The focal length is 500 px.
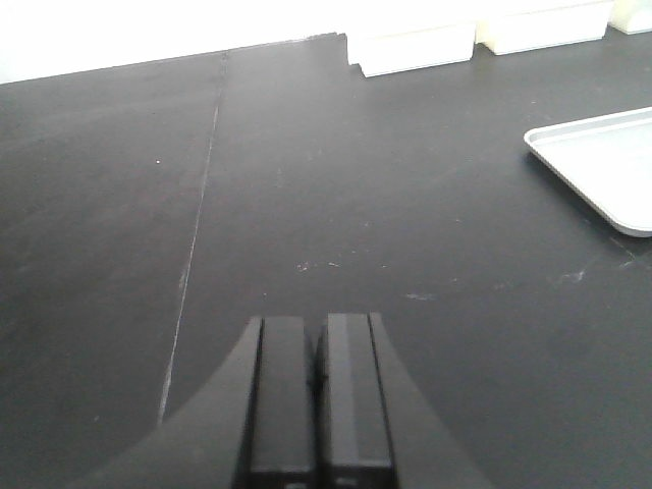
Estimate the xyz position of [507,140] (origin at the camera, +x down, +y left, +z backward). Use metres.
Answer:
(-0.070, -0.164, -0.424)

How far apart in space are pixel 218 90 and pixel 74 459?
1.546 feet

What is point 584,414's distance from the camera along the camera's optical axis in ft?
0.728

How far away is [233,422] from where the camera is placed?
0.075m

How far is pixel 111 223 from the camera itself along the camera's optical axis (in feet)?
1.314

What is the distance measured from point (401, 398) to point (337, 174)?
0.340 m

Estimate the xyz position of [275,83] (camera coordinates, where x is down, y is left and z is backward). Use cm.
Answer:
(-17.2, 4.7, -61.5)

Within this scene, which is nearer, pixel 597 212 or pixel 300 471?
pixel 300 471

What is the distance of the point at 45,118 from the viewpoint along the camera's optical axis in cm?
61.1

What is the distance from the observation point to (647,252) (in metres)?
0.297

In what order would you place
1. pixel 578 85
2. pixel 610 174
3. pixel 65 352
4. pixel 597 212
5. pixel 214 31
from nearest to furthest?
pixel 65 352
pixel 597 212
pixel 610 174
pixel 578 85
pixel 214 31

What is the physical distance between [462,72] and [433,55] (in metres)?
0.042

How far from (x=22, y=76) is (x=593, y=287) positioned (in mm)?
801

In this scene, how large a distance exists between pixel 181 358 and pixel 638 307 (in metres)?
0.247

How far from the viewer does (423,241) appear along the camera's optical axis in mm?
332

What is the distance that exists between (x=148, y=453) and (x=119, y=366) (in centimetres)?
23.3

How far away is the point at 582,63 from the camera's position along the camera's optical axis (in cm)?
53.2

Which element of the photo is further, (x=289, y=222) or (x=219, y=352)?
(x=289, y=222)

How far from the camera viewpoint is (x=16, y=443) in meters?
0.245

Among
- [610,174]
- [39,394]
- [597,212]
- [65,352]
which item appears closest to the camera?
[39,394]

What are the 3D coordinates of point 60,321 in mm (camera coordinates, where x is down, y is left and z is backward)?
(61, 158, -314)

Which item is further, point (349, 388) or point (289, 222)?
point (289, 222)

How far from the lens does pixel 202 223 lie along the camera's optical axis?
1.260 feet
